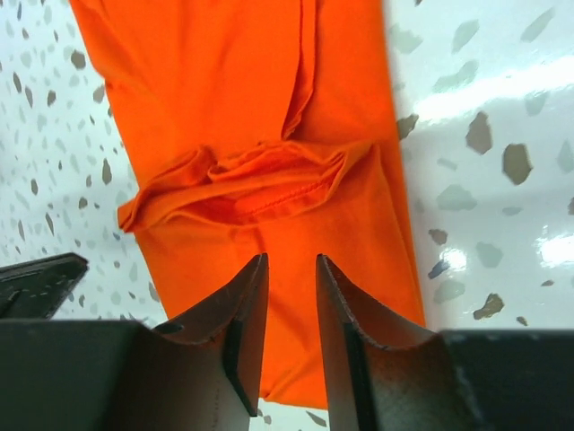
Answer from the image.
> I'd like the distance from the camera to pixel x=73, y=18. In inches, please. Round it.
12 inches.
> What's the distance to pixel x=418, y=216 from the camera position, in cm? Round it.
21 centimeters.
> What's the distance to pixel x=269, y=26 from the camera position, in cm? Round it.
21 centimeters.
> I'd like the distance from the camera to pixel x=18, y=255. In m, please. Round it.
0.46 meters.
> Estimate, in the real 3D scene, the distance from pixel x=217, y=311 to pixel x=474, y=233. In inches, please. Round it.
6 inches.
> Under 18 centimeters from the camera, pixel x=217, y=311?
Yep.
